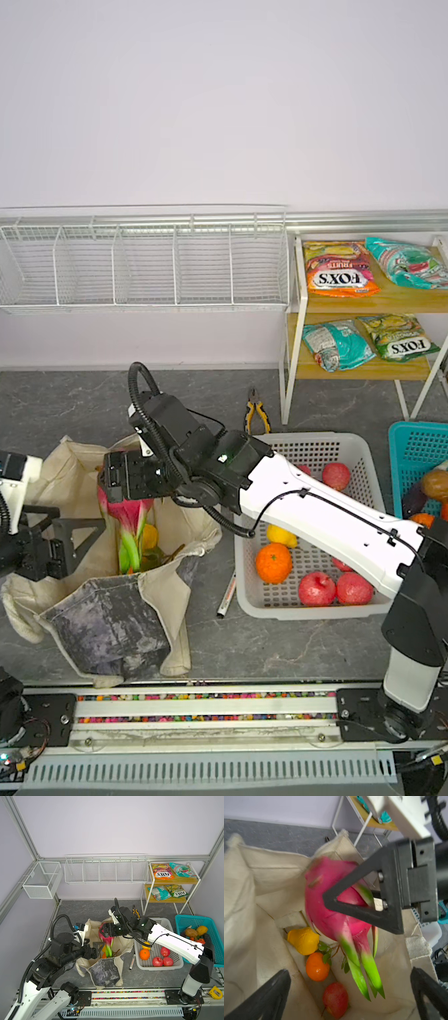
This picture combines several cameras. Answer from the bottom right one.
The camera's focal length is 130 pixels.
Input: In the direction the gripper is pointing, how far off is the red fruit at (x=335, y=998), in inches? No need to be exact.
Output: About 4 in.
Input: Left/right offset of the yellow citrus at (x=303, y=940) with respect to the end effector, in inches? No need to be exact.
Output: Left 4 in.
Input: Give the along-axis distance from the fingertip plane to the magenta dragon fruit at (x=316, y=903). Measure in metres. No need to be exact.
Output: About 0.06 m.
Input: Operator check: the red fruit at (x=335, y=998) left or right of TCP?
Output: Left.
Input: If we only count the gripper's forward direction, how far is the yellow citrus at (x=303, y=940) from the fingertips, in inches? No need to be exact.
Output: About 7 in.
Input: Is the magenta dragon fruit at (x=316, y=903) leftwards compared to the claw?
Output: Yep.
